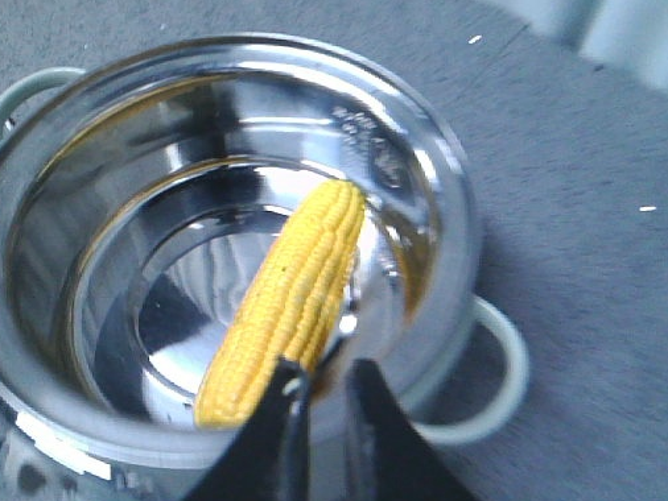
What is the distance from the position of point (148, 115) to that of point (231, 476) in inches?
12.35

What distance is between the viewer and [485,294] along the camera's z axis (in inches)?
16.98

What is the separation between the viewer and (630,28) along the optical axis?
1.687ft

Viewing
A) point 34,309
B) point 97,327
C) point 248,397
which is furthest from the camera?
point 97,327

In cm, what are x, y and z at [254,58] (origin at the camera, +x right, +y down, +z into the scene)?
(-4.5, -10.8, 35.9)

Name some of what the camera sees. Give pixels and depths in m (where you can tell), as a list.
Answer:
- yellow corn [285,299]: 0.315 m
- pale side handle [497,379]

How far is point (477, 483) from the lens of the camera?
368 mm

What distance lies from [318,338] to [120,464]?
4.21 inches

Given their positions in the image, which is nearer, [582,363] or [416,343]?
[416,343]

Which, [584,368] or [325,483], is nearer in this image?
[325,483]

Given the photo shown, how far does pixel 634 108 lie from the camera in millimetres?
522

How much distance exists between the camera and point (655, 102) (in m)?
0.53

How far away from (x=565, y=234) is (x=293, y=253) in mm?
219

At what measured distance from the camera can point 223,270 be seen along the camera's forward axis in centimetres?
39.4

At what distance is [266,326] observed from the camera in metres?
0.30

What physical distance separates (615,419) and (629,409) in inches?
0.44

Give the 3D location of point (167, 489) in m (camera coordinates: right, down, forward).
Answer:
(-0.067, 0.096, 0.262)

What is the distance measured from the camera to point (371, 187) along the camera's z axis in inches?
14.51
